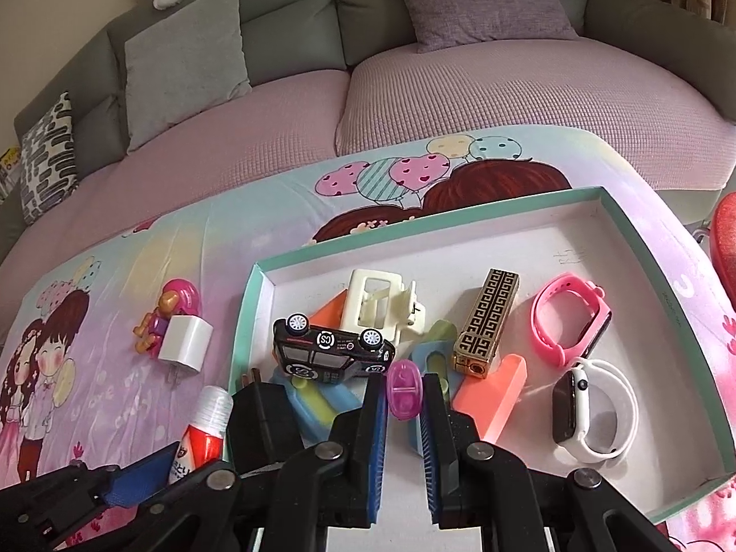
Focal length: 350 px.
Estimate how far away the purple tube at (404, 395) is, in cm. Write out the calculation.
Actual span ≈ 2.1 cm
Opposite edges: (403, 360), (405, 420)
Span in pixels = √((405 - 403)² + (420 - 360)²) = 60 px
Depth = focal length · actual span / span in pixels = 350 · 2.1 / 60 = 12.2 cm
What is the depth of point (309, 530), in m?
0.052
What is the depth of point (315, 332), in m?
0.196
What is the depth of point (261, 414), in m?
0.177
